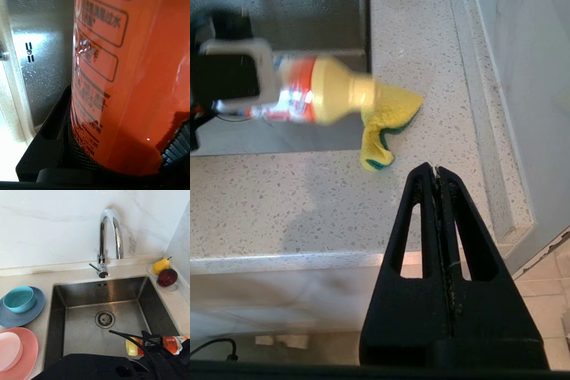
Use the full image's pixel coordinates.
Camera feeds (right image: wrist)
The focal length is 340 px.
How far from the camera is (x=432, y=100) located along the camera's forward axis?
376mm

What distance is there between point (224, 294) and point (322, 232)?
18.6 centimetres

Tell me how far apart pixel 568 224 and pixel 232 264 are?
275 mm

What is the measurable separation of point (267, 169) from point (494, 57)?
267 millimetres

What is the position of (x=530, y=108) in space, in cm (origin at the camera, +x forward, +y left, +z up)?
(27.7, -12.6, 6.9)

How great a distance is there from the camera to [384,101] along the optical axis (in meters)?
0.347

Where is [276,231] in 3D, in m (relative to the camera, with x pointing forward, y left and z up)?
(0.308, 0.091, -0.036)

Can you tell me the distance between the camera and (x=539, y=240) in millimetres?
266

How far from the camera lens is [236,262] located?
30.7 centimetres

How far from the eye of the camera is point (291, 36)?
60.9 cm

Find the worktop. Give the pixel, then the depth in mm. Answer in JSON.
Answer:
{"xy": [220, 211], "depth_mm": 322}

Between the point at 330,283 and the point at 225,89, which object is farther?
the point at 330,283

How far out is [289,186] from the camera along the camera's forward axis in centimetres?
32.9

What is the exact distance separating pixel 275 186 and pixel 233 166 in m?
0.052

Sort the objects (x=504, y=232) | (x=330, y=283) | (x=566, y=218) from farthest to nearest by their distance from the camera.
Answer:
(x=330, y=283), (x=504, y=232), (x=566, y=218)

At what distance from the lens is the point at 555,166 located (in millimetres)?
237

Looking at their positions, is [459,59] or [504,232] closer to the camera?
[504,232]

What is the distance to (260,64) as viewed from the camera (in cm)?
24.3
